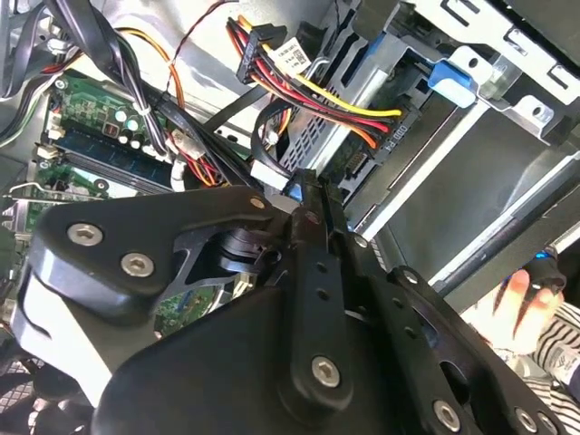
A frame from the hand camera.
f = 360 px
From the lens, the point at (561, 177) is about 0.14 meters away.
From the lens, the point at (91, 268) is about 0.06 meters away.
From the lens, the point at (43, 289) is about 0.07 meters away.
From the lens, the point at (238, 375) is about 0.06 meters away.
